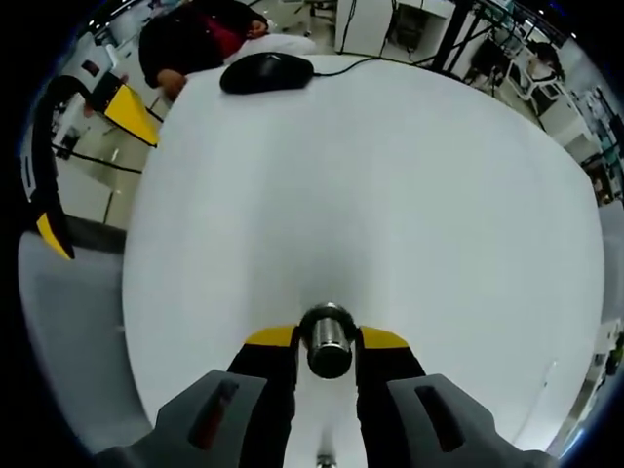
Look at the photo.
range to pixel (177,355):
133 mm
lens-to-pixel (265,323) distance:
140 mm
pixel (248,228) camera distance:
154 mm
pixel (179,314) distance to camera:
141 mm
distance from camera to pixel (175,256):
151 mm
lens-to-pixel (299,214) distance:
156 mm
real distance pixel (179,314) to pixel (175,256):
51 mm
